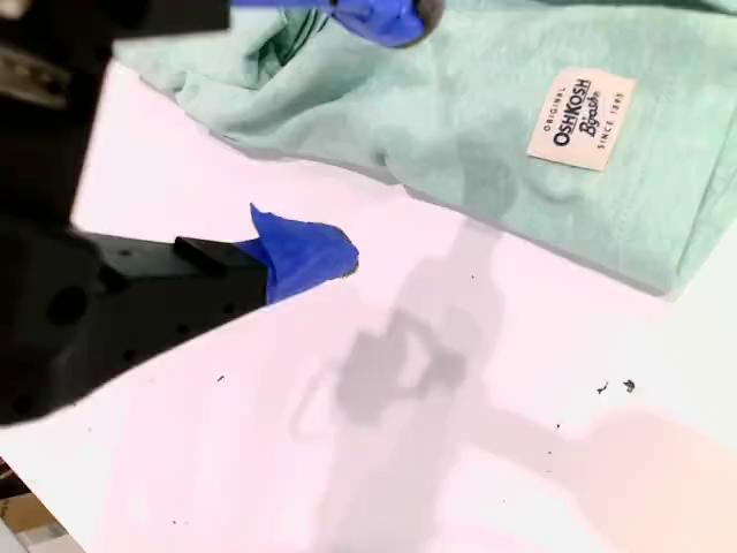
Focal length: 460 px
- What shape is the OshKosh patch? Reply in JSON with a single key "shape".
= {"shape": "rectangle"}
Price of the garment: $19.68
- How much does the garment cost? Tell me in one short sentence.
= The garment costs $19.68.
- Along the viewing direction, how far away is the white desk near <347, 462> in cm? Digits only.
= 19.7
- Find the depth of point <319, 195>. Report lengths in cm. Digits only.
= 20.4
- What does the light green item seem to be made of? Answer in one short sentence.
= It seems to be made of soft fabric.
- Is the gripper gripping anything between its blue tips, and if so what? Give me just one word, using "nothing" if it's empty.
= Nothing
